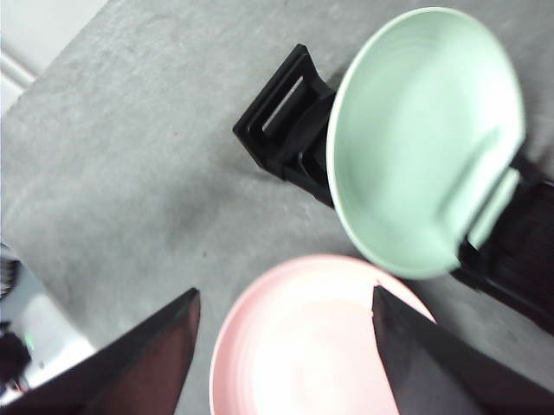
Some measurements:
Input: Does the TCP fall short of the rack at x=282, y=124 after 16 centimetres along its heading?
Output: yes
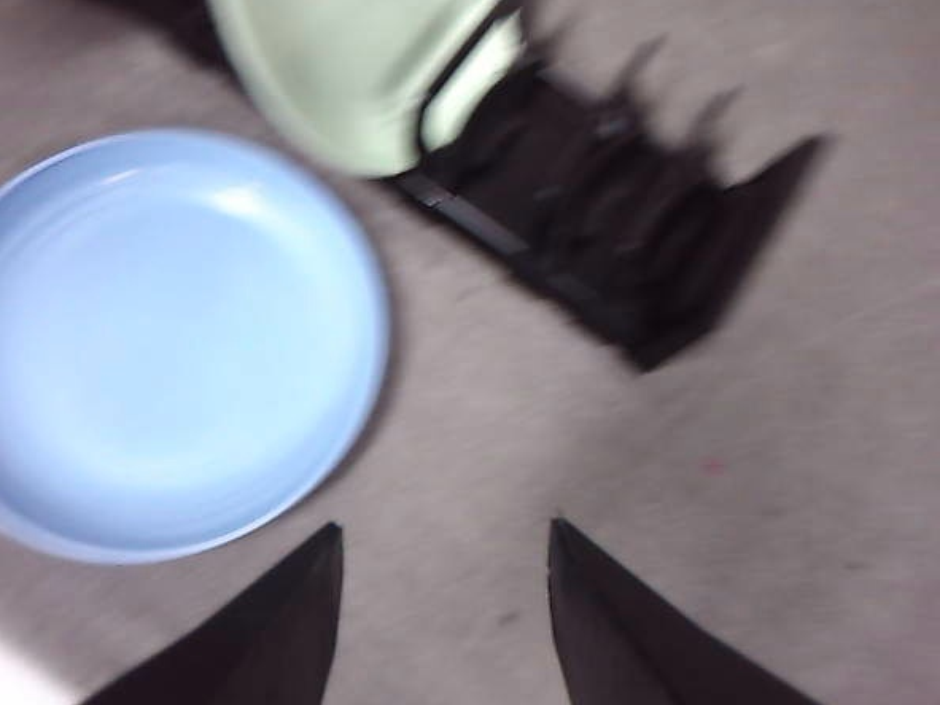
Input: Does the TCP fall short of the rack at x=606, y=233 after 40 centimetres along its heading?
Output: no
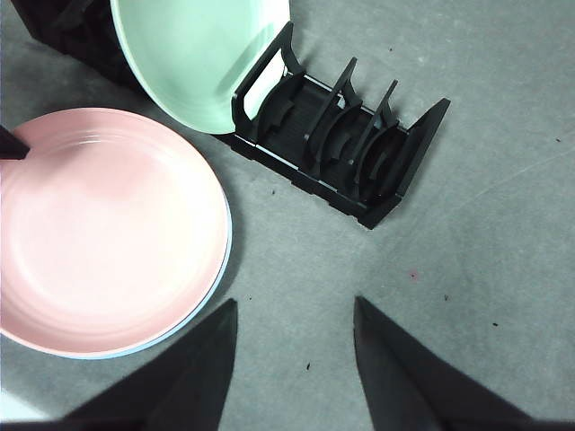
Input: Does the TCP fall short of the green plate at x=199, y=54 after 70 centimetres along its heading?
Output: no
